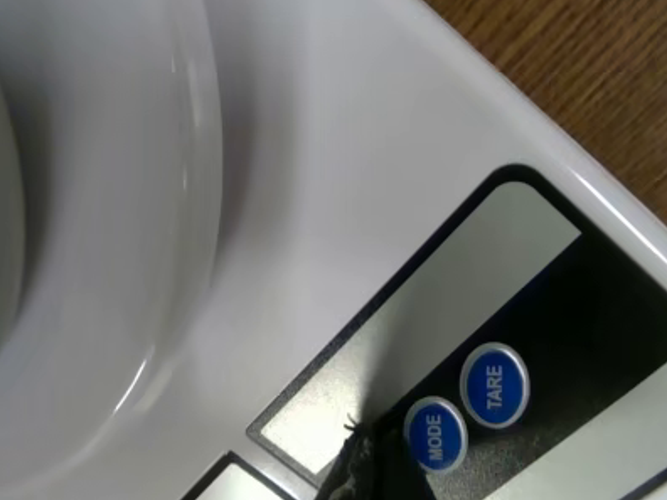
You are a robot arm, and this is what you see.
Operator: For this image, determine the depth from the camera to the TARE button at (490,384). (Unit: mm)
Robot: approx. 86 millimetres
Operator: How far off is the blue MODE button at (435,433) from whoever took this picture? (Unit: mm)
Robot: approx. 91 millimetres
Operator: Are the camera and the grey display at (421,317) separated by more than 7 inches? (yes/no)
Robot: no
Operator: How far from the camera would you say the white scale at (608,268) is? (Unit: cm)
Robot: approx. 7.5 centimetres
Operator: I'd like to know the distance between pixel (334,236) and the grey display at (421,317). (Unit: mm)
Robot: approx. 19 millimetres
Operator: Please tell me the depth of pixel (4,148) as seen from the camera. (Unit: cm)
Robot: approx. 7.5 centimetres
